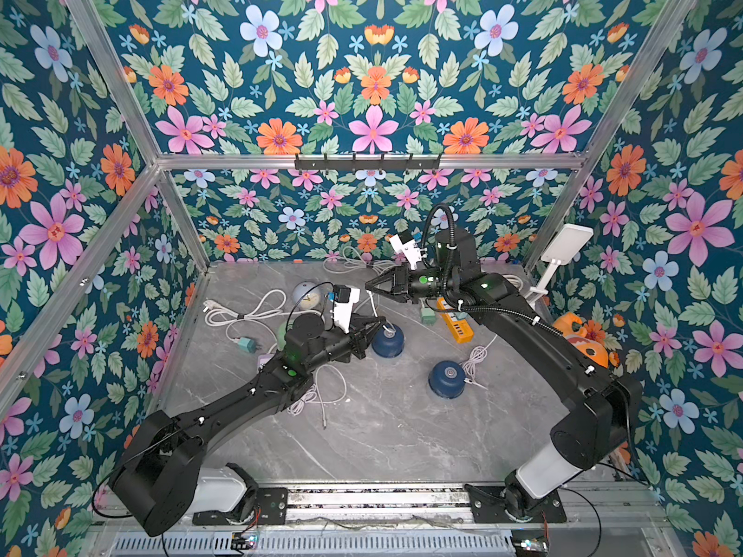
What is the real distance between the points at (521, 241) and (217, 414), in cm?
112.6
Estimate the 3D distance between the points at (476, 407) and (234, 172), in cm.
94.0
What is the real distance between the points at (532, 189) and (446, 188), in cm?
26.3
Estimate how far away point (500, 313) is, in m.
0.533
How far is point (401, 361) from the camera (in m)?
0.982
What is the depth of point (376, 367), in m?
0.971
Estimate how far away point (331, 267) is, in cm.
121.7
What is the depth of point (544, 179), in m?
1.013
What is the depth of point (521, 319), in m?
0.517
